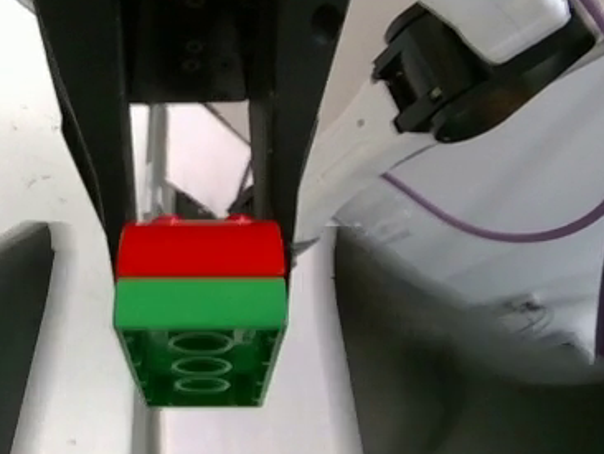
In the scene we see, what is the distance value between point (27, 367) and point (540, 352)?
94 mm

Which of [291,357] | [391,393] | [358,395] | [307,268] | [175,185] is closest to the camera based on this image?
[391,393]

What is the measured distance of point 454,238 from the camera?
1344 millimetres

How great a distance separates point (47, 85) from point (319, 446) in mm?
517

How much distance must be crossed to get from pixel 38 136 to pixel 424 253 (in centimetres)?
91.5

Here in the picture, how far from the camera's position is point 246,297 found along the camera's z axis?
0.121m

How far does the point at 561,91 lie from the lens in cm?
109.4

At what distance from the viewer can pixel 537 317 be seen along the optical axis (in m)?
2.839

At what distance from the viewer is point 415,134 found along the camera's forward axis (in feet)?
1.593

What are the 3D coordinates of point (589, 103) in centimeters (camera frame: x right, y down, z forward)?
(46.9, -20.6, 111.9)

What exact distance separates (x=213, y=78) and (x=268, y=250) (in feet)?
0.269

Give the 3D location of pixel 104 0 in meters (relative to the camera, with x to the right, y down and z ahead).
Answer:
(-0.042, -0.048, 0.131)

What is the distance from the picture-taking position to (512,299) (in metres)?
2.680

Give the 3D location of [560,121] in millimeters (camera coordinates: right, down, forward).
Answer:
(431, -180, 1144)

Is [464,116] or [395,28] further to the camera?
[395,28]

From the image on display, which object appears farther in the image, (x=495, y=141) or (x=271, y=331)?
(x=495, y=141)

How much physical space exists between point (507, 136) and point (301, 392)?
1.993ft

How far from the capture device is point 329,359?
0.923 meters

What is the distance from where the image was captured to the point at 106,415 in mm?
529

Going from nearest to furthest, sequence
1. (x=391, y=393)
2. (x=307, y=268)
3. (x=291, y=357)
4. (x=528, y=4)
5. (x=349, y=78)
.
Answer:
1. (x=391, y=393)
2. (x=528, y=4)
3. (x=291, y=357)
4. (x=349, y=78)
5. (x=307, y=268)

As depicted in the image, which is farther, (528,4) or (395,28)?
(395,28)

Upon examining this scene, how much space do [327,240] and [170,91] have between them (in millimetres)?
938

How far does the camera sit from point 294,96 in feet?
0.487
